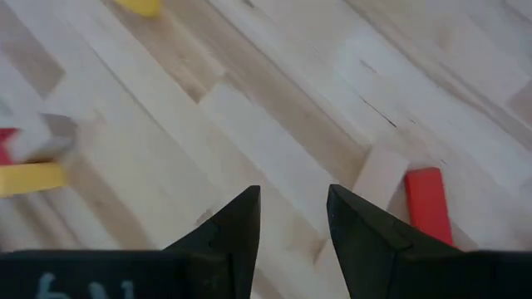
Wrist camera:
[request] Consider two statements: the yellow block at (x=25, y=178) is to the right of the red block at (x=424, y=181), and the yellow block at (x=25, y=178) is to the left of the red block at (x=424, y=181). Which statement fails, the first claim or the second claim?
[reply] The first claim.
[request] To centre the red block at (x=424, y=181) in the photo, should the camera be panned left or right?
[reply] Right.
